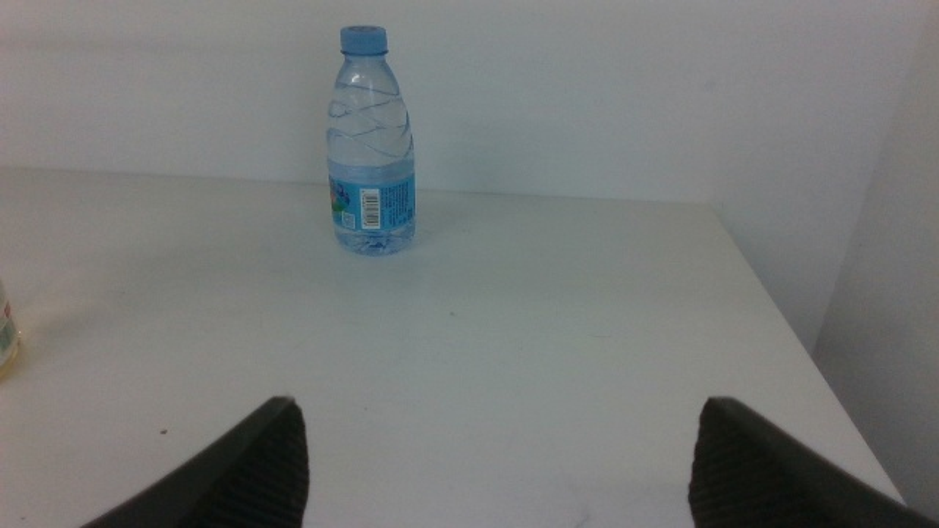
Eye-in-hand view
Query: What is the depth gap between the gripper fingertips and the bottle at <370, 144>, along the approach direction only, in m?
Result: ~0.383 metres
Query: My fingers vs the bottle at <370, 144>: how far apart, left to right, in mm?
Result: 80 millimetres left
